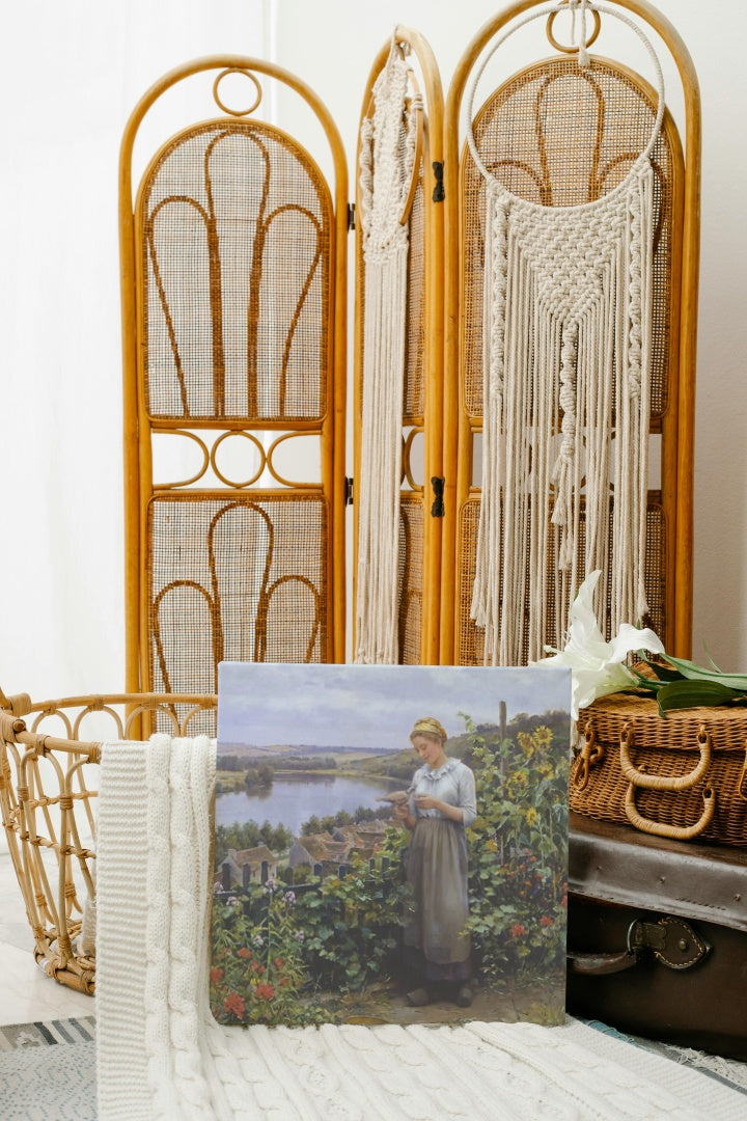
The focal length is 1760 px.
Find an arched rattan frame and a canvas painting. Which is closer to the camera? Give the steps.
Arched rattan frame: at (222, 418), depth: about 327.0 cm
Canvas painting: at (391, 844), depth: about 230.2 cm
Compare the depths: 230.2 < 327.0
Closer to the camera: canvas painting
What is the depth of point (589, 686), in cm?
249.4
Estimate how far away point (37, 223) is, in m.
3.74
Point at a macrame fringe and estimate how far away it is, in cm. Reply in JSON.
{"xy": [382, 361], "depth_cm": 317.6}
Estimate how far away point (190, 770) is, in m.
2.32
